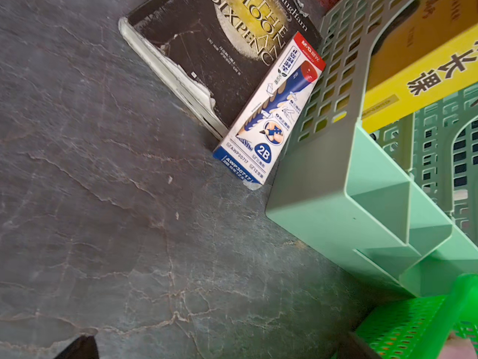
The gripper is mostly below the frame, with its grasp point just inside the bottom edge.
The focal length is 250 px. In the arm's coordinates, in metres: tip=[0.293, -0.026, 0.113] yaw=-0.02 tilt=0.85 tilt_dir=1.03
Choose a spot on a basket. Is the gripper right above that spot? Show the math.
Basket: at (405, 329)
Where the gripper would land: (146, 311)
Offset right in the image ≈ 0.225 m
Offset up in the image ≈ -0.025 m
Image right, in the arm's axes = (cos(yaw), sin(yaw)) = (cos(-0.02), sin(-0.02)) = (1.000, -0.020)
Image up, in the arm's axes = (-sin(yaw), cos(yaw)) = (0.020, 1.000)
Move = offset right × image right + offset up × image up = 0.225 × (1.000, -0.020) + (-0.025) × (0.020, 1.000) = (0.225, -0.030) m
Goal = tip + move = (0.293, -0.026) + (0.225, -0.030) = (0.518, -0.056) m
Length of the move = √(0.225² + (-0.030)²) = 0.227 m
Lined up (within 0.02 m)? 0.227 ≥ 0.02, so no
